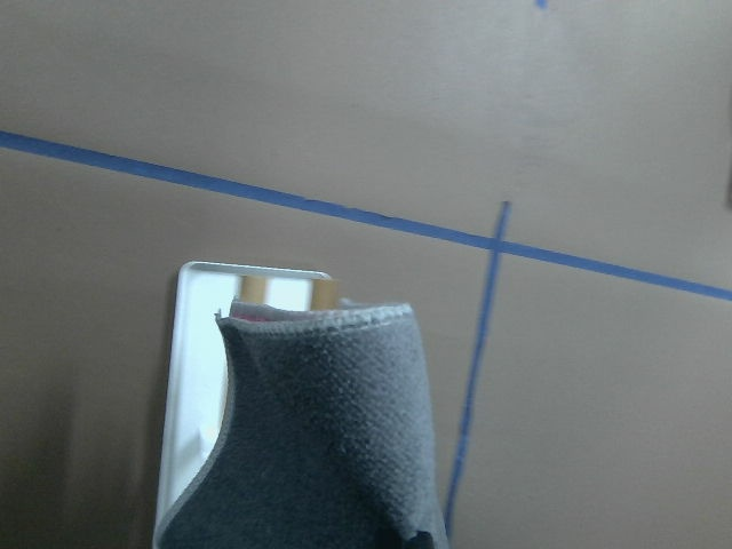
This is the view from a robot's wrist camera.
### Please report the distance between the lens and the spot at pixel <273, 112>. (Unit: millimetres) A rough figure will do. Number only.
387

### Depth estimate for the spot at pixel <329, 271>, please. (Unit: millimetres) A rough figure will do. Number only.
404

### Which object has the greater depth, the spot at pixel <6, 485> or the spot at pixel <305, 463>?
spot at pixel <6, 485>

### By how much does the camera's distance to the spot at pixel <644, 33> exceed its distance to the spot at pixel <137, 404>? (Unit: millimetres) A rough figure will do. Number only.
123

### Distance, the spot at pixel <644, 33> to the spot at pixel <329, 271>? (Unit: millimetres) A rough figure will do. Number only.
368

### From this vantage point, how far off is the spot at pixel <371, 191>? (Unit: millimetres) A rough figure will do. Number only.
412

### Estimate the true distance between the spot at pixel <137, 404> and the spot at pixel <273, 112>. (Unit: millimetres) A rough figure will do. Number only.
226

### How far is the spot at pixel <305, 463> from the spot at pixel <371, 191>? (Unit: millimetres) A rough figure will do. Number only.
286

